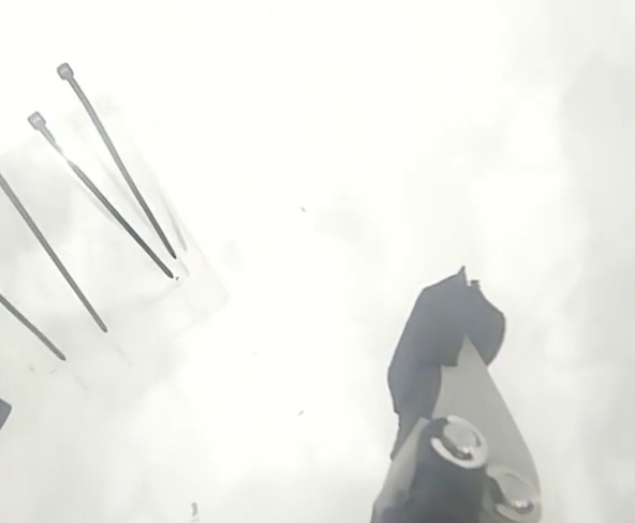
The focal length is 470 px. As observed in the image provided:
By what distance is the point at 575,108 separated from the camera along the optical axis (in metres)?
0.333

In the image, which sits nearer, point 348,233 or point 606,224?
point 348,233

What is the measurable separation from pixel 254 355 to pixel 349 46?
0.528ft

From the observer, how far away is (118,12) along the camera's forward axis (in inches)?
7.42

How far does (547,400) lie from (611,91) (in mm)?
195

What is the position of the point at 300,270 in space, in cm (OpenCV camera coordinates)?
(-1.2, 0.5, 25.6)

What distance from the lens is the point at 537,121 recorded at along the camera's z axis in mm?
320

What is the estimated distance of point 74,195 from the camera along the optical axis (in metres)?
0.190

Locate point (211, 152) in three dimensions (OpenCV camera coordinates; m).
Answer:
(-0.051, -0.051, 0.220)

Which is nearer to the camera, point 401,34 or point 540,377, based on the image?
point 401,34

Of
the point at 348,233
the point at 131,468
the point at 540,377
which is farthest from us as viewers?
the point at 540,377

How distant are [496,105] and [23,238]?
10.22 inches

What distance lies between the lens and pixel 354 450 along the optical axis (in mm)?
293

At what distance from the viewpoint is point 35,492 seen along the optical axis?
7.83 inches

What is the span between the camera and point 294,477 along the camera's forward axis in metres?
0.274

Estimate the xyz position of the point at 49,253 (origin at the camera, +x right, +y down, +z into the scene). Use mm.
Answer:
(-117, -3, 186)

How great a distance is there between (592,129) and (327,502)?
271 millimetres

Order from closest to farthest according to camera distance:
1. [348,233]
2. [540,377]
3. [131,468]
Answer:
1. [131,468]
2. [348,233]
3. [540,377]

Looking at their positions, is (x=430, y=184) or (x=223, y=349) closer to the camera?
(x=223, y=349)

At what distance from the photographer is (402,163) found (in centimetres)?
27.7

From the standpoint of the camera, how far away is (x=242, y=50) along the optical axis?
8.68 inches

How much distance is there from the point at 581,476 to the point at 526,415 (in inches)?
3.15

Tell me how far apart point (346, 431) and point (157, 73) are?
218 mm
